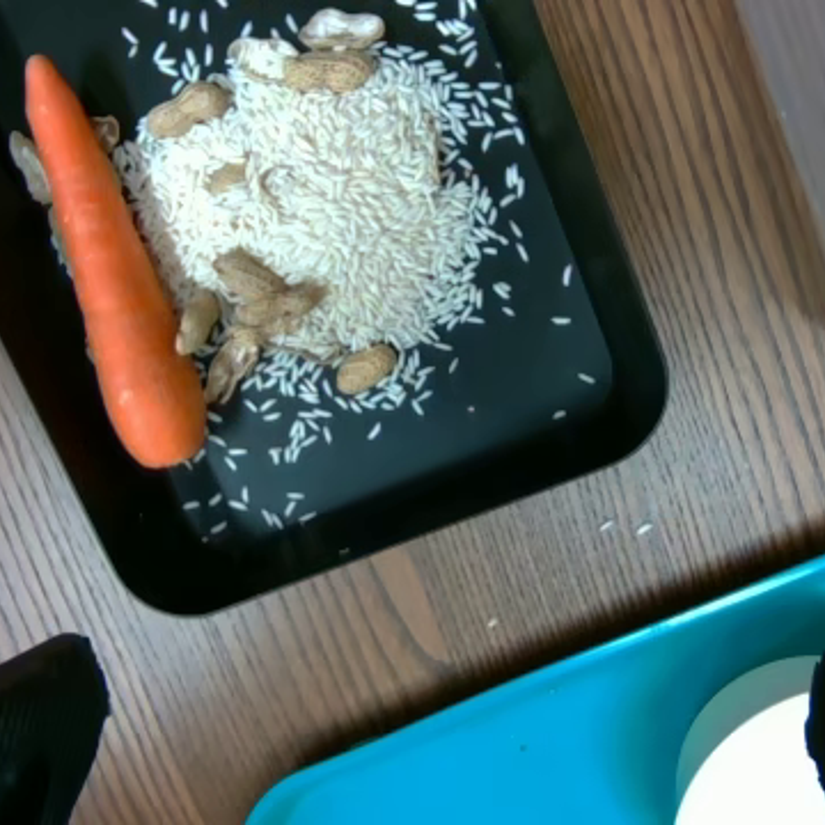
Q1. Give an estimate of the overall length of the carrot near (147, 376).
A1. around 0.134 meters

